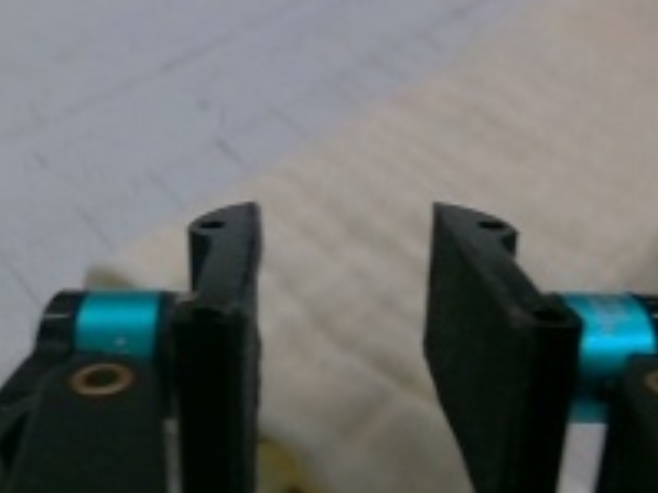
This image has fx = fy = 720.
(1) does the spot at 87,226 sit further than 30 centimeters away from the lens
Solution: No
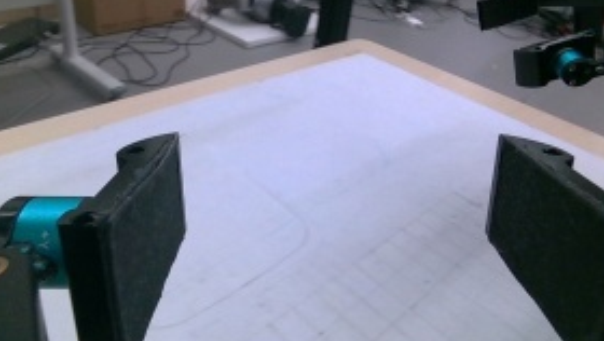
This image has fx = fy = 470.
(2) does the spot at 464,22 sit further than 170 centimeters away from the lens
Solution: Yes
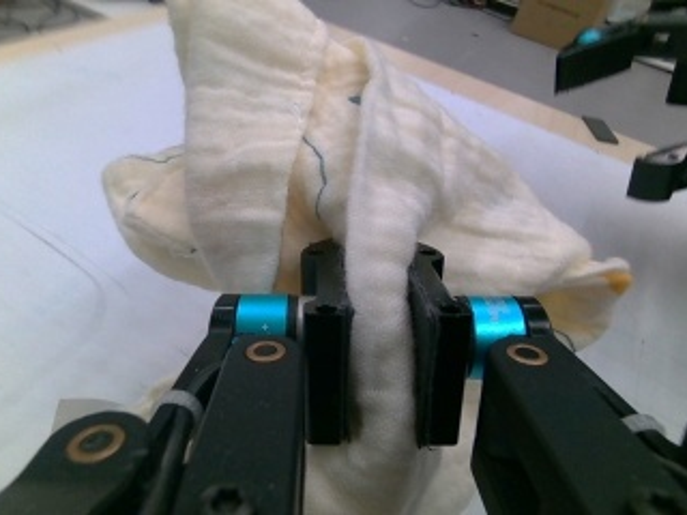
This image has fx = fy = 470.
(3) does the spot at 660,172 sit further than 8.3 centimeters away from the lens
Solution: Yes
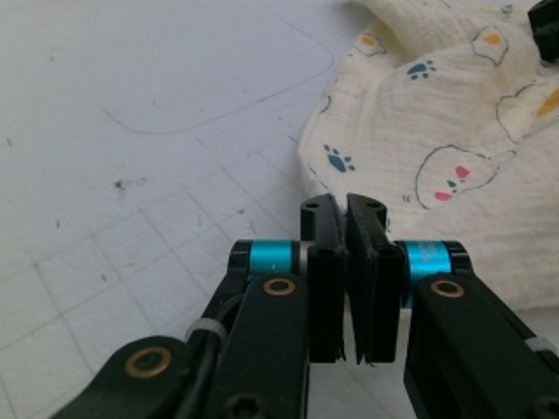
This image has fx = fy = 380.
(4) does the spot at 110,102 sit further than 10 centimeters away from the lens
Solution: Yes
